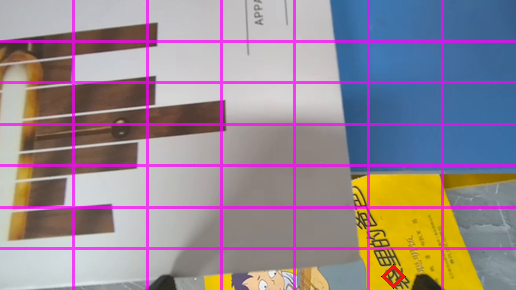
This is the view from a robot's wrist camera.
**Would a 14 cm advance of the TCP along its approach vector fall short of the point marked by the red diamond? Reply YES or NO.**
NO

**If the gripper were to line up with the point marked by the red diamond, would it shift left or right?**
Looks like right.

